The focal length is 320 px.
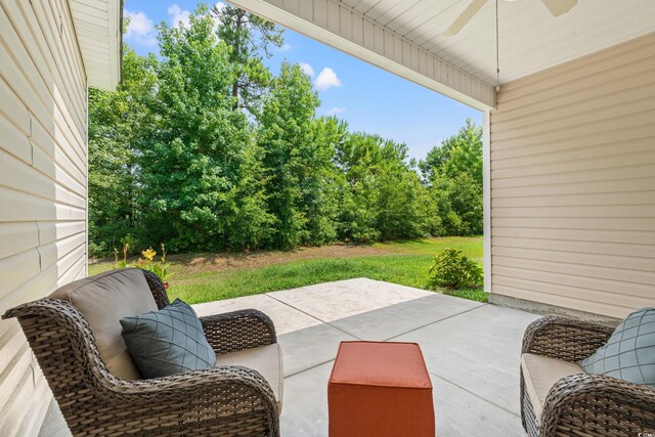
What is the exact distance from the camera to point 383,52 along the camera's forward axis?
2777 mm

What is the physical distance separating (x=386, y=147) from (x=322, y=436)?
1141 centimetres

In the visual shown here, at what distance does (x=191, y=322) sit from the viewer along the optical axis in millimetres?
1451

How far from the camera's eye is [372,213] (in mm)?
9352

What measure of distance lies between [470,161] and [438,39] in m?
11.1

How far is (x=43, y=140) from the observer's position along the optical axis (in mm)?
1756

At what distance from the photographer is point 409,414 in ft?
4.27

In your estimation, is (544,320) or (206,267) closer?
(544,320)

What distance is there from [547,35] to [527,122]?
1.06 metres

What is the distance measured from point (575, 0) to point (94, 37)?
12.6 ft

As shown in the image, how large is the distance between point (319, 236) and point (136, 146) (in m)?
4.58

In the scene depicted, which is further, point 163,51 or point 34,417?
point 163,51

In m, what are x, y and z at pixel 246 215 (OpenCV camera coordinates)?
(-1.85, -0.07, 7.22)

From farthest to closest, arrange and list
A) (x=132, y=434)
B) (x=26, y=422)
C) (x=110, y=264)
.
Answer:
(x=110, y=264) > (x=26, y=422) > (x=132, y=434)

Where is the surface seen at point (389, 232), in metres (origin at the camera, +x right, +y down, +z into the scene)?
(1.90, 0.44, 9.74)

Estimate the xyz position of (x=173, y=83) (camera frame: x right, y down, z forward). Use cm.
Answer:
(-333, -292, 686)

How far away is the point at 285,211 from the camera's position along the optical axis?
784 centimetres

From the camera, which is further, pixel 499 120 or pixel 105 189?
pixel 105 189

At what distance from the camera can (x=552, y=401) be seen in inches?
43.3

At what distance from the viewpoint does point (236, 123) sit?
7527 mm

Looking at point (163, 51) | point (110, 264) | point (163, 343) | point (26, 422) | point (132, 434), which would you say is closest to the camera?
point (132, 434)

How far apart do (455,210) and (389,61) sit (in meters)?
9.07

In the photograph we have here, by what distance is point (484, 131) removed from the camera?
4207mm
